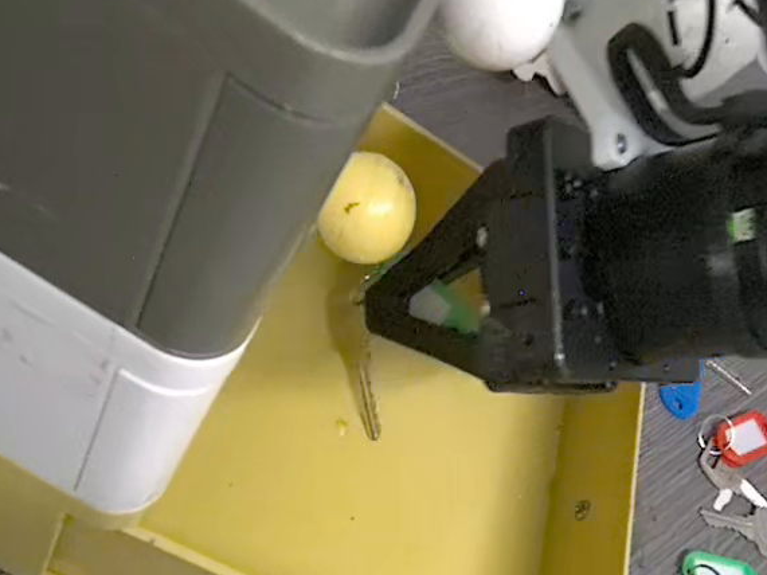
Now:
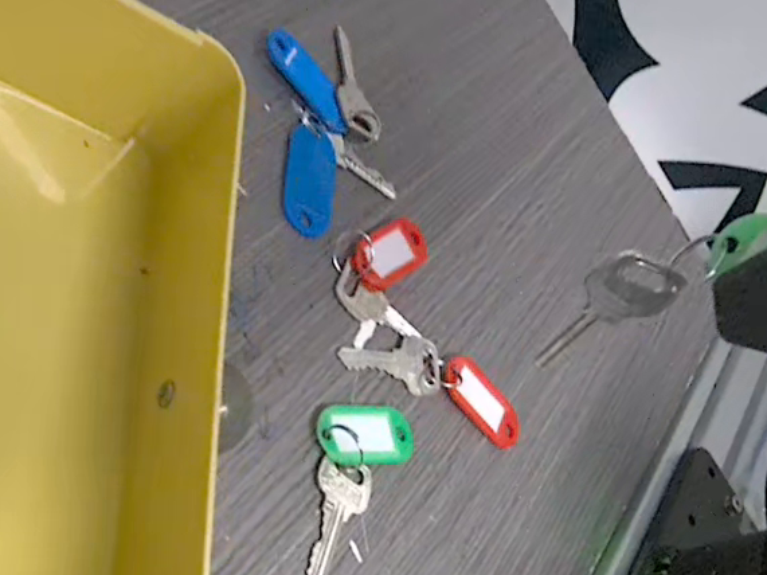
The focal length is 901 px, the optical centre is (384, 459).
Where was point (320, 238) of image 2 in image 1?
[688, 419]
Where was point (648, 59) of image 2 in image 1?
out of view
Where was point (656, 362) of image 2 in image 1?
out of view
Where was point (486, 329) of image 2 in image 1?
out of view
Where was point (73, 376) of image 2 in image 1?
[507, 495]
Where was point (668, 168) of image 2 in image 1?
out of view
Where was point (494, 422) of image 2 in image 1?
out of view
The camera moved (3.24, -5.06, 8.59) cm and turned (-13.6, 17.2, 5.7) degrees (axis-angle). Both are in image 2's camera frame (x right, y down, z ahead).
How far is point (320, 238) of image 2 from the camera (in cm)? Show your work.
Same point in image 1: (688, 419)
Lens distortion: small, but non-square pixels can throw off triangulation
Depth by eye ≈ 37.4 cm
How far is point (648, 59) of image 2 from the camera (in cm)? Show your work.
Same point in image 1: out of view, so can't triangulate
Depth by eye ≈ 62.2 cm
